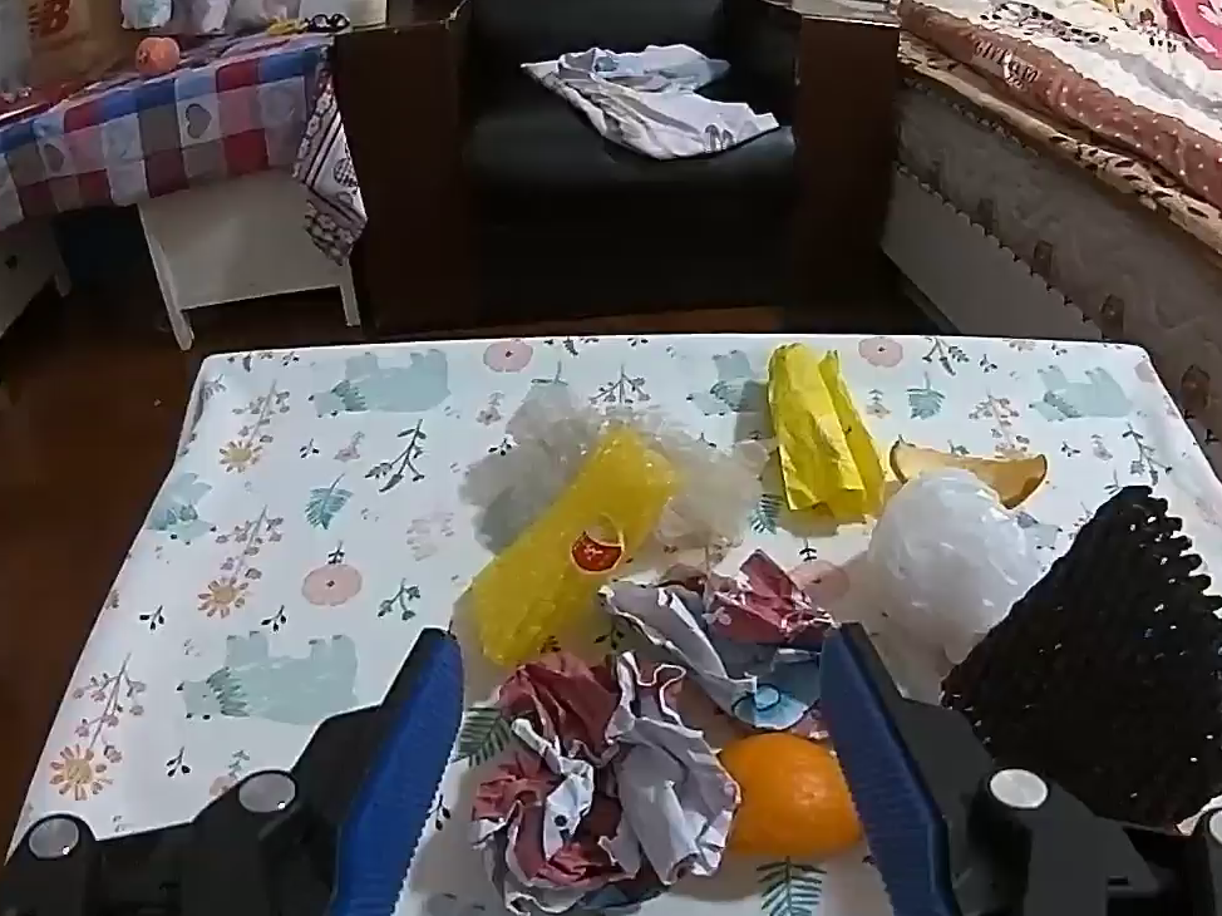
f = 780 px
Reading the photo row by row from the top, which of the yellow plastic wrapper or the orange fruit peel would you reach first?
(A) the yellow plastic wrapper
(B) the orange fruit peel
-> (A) the yellow plastic wrapper
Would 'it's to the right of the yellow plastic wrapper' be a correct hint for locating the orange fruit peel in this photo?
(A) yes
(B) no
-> (A) yes
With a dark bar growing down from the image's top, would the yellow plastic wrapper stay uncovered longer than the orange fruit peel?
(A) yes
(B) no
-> (B) no
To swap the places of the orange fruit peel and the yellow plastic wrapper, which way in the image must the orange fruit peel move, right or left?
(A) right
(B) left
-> (B) left
